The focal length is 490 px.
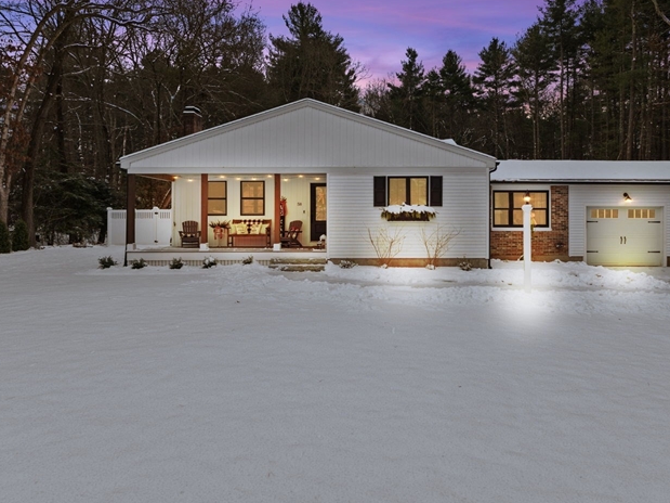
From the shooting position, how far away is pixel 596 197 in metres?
15.6

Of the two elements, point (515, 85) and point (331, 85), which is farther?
point (515, 85)

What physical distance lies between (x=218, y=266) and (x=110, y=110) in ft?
58.7

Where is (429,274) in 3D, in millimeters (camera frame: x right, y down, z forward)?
(2586, 598, 13226)

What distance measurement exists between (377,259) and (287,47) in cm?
1880

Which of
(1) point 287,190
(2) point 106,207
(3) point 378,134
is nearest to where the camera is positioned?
(3) point 378,134

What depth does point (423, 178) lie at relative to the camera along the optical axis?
14864mm

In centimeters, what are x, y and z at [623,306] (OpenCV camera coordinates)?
(527, 99, 855)

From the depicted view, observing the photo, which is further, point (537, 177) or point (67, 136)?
point (67, 136)

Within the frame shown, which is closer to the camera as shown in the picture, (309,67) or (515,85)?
(309,67)

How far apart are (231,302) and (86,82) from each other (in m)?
21.6

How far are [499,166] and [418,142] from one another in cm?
436

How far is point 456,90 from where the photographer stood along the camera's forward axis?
32940 millimetres

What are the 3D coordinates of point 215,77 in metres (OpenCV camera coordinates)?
(-5.86, -8.78, 25.11)

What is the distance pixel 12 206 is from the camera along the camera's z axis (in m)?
23.2

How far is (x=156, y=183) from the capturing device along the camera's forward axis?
956 inches

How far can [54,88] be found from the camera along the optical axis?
22.2 meters

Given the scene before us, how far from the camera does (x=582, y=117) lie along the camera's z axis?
102 feet

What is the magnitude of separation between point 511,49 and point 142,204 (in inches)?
1002

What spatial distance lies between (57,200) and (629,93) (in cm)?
2872

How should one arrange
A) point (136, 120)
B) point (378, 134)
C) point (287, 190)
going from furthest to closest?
point (136, 120), point (287, 190), point (378, 134)

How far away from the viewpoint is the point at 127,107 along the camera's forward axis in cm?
2802

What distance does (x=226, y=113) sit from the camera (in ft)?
84.6
